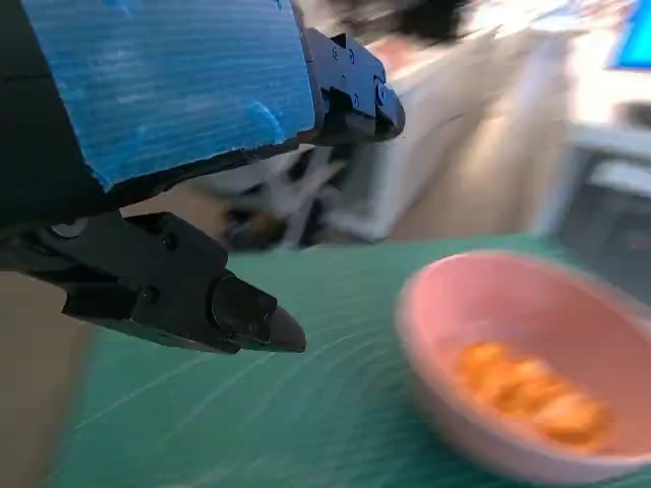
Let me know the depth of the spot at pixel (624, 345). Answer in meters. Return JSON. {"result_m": 0.310}
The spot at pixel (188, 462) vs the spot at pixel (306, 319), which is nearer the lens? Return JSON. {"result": "spot at pixel (188, 462)"}
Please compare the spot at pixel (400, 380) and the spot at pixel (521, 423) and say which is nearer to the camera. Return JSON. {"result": "spot at pixel (521, 423)"}
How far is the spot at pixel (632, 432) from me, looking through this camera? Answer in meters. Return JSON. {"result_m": 0.267}
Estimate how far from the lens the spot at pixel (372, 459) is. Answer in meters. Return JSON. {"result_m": 0.301}
